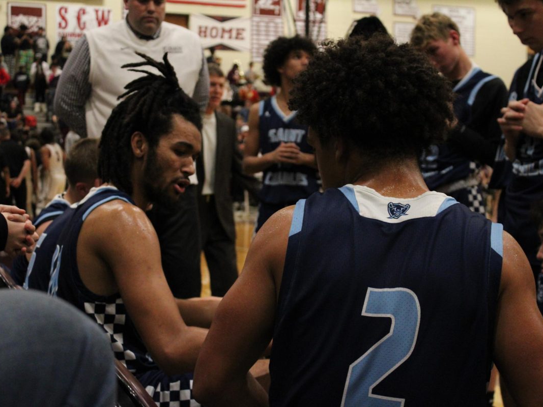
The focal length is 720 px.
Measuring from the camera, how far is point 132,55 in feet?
11.1

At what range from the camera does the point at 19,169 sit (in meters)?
11.4

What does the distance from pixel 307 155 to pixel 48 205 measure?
1.41m

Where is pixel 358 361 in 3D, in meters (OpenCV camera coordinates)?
(0.16, 0.29, 1.32)

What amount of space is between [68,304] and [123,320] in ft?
4.41

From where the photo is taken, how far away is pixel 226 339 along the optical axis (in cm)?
139

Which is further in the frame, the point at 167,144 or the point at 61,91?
the point at 61,91

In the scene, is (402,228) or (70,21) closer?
(402,228)

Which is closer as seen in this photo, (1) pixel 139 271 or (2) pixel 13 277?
(1) pixel 139 271

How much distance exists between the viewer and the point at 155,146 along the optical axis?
241 centimetres

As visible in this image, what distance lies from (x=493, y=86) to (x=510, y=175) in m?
0.57

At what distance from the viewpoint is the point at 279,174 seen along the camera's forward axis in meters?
4.03

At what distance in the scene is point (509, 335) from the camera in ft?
4.37

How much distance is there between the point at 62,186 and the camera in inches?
522

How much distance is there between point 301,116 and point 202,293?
5.08m

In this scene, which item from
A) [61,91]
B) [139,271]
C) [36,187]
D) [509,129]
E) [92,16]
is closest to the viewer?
[139,271]

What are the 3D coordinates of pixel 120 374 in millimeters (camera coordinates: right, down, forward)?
(-306, 346, 1471)

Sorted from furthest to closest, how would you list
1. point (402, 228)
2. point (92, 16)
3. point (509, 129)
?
1. point (92, 16)
2. point (509, 129)
3. point (402, 228)

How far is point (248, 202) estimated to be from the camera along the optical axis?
13746mm

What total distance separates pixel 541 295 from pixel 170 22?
17.4 m

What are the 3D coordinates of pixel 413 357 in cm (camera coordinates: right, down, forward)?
(26, 28, 131)

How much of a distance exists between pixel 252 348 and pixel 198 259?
2421 mm

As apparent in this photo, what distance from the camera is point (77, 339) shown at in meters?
0.68
